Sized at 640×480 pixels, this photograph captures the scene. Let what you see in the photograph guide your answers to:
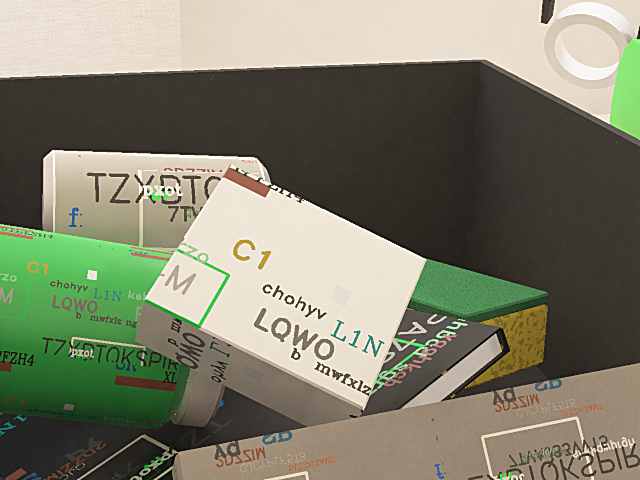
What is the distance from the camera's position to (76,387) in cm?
36.1

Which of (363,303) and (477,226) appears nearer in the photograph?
(363,303)

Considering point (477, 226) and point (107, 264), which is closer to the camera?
point (107, 264)

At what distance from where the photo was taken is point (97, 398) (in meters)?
0.37

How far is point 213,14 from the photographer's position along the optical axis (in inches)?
129.41

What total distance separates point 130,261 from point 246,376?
69 millimetres

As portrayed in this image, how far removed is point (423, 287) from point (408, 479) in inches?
12.74

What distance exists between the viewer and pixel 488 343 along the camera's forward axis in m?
0.39

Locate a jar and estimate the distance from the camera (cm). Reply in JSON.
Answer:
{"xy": [88, 335], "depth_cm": 35.7}

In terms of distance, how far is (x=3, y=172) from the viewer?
2.020ft

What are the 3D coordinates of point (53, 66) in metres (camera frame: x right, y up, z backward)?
(-0.545, 0.355, -2.006)

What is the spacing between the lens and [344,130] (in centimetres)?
66.1

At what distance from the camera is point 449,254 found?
71.6cm

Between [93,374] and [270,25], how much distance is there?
10.057ft

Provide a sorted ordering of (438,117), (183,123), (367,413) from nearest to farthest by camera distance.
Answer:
(367,413), (183,123), (438,117)

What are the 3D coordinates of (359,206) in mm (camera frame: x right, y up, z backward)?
(28, 23, -684)

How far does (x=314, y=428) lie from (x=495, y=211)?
1.563 ft

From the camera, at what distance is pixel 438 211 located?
70.1 cm
